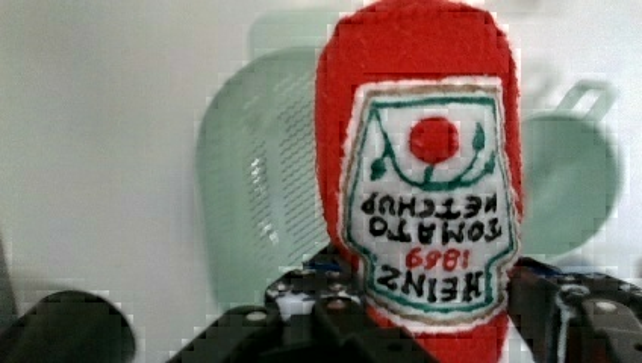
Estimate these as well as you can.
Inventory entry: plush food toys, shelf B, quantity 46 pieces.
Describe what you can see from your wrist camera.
My black gripper is holding a soft red item with a white Heinz tomato ketchup label, which appears upside down. Behind it, on a pale surface, are blurry light green items, one of them with rows of small holes. A dark rounded object sits in the lower left corner.
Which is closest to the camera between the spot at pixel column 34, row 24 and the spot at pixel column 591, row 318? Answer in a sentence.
Checking the spot at pixel column 34, row 24 against the spot at pixel column 591, row 318, the one with less depth is the spot at pixel column 591, row 318.
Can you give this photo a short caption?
A robot gripper holds a red plush ketchup bottle above pale green kitchenware.
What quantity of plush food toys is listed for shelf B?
The entry lists 46 pieces.
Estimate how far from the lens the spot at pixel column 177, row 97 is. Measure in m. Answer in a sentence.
Measured from the camera, the spot at pixel column 177, row 97 is 0.383 m away.
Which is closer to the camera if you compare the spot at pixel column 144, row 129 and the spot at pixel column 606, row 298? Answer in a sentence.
For the spot at pixel column 144, row 129 versus the spot at pixel column 606, row 298, closer to the camera is the spot at pixel column 606, row 298.
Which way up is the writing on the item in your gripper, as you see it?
Upside down
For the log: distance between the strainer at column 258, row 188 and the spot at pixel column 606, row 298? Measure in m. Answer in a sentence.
From the strainer at column 258, row 188 to the spot at pixel column 606, row 298 it is 0.304 m.
